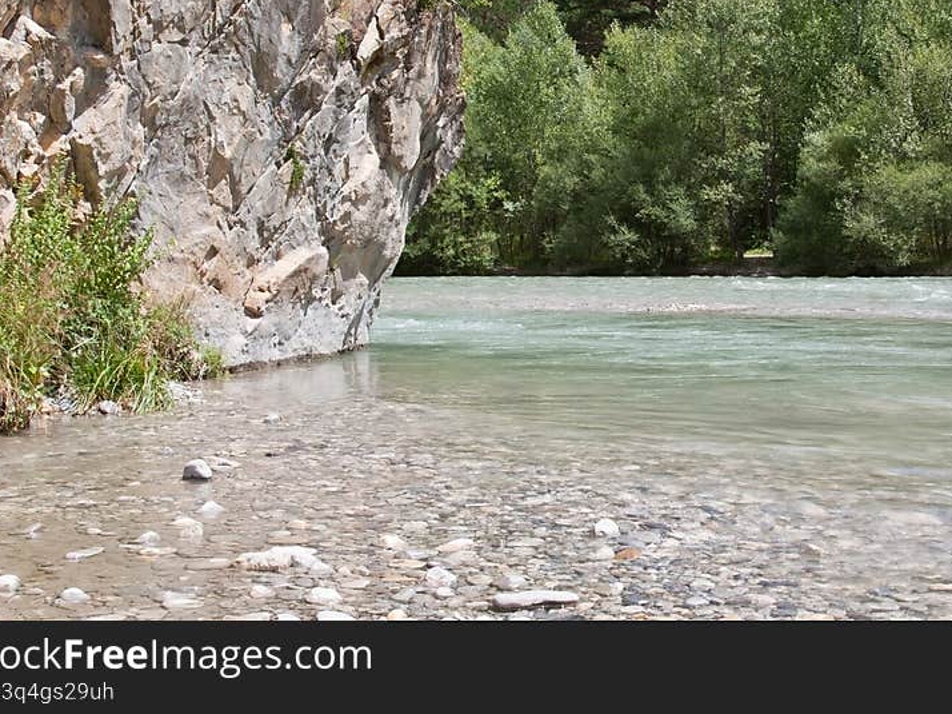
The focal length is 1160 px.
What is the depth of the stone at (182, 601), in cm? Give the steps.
Edges: (160, 601), (204, 601)
Real size ≈ 19.4 cm
Size in the image = 204 - 160 = 44 px
Depth = focal length × real size / size in the image = 1160 × 19.4 / 44 = 511.5 cm
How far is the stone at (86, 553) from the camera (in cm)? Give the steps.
Edges: (65, 558), (103, 549)
Real size ≈ 19.9 cm
Size in the image = √((103 - 65)² + (558 - 549)²) = 39 px
Depth = focal length × real size / size in the image = 1160 × 19.9 / 39 = 591.9 cm
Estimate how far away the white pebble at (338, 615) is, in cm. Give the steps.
Edges: (315, 617), (356, 617)
Real size ≈ 17.3 cm
Size in the image = 356 - 315 = 41 px
Depth = focal length × real size / size in the image = 1160 × 17.3 / 41 = 489.5 cm
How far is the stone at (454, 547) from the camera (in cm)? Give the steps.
Edges: (438, 549), (474, 542)
Real size ≈ 19.6 cm
Size in the image = √((474 - 438)² + (549 - 542)²) = 37 px
Depth = focal length × real size / size in the image = 1160 × 19.6 / 37 = 614.5 cm
